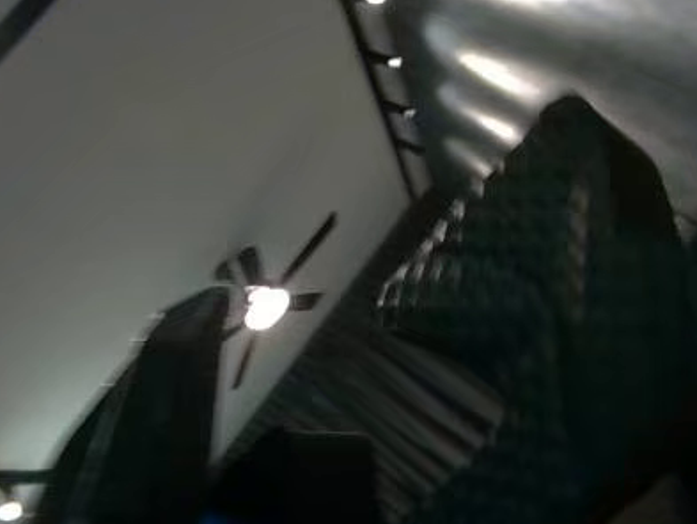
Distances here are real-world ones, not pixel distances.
Straight-line distance, the point at (531, 260) to the point at (573, 276): 0.3 in.
Measured from the camera, the point at (499, 281) is 4.4 in away.
The range from the camera to the point at (531, 260) is 4.2 in.
The range from the camera to the point at (524, 315) is 4.0 in.
The photo places the point at (563, 317) at a depth of 3.8 in.
From the point at (524, 315) to the point at (540, 421) it is 0.6 in.
Along the camera's viewing axis, the point at (540, 421) is 3.9 in out.
The estimated depth of the point at (573, 276) from the camera is 4.1 in.
